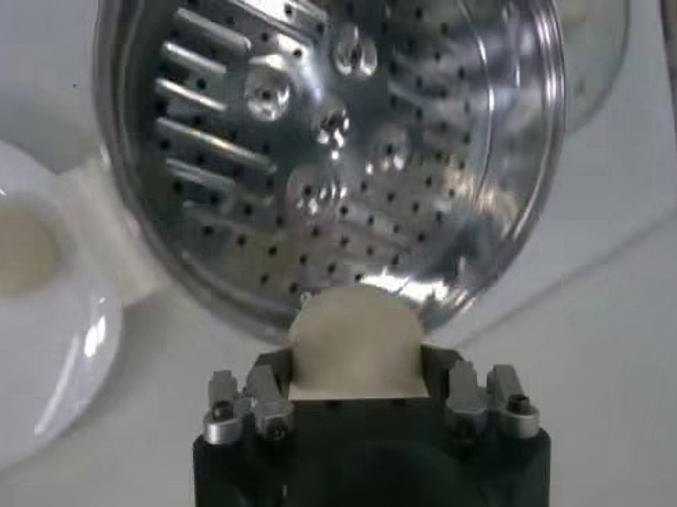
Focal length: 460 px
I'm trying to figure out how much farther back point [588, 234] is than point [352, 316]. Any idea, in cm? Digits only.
40.1
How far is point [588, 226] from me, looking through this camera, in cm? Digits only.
62.8
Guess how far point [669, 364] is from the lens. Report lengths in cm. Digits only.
68.3
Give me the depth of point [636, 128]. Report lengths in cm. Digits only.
63.3
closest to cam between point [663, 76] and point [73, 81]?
point [73, 81]
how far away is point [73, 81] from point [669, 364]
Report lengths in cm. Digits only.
85.4
